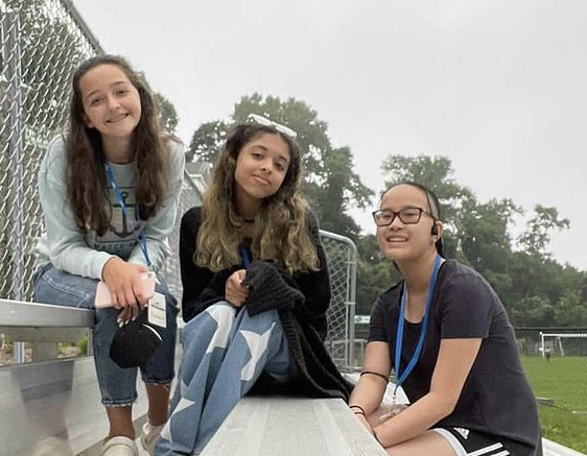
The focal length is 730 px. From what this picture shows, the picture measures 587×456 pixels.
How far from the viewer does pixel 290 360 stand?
205 cm

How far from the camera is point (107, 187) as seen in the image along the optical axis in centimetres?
214

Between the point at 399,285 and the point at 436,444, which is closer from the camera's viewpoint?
the point at 436,444

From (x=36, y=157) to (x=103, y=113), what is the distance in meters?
0.46

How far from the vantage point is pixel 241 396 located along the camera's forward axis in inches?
75.3

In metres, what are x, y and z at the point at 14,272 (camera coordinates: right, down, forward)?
(-0.84, 0.14, 2.18)

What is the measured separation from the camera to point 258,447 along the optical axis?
1.20 m

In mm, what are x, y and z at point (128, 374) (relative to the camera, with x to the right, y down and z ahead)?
(-441, 392, 1946)

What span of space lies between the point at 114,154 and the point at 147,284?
552mm

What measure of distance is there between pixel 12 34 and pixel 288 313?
1.11 m

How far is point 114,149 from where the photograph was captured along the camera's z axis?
220 centimetres

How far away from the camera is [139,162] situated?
7.18ft

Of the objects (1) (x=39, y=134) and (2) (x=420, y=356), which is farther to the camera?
(1) (x=39, y=134)

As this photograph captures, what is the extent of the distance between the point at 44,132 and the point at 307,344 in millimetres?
1200

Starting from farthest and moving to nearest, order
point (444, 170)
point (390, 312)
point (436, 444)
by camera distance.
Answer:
1. point (444, 170)
2. point (390, 312)
3. point (436, 444)

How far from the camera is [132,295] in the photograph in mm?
1806

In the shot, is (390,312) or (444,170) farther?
(444,170)

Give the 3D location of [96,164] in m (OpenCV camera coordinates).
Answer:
(-0.58, -0.19, 2.12)

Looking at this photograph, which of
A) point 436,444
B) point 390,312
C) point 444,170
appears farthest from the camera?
point 444,170

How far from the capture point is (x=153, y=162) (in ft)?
7.17

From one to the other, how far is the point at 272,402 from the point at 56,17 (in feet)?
4.98

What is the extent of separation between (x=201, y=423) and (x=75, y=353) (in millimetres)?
743

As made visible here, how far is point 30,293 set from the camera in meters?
2.44
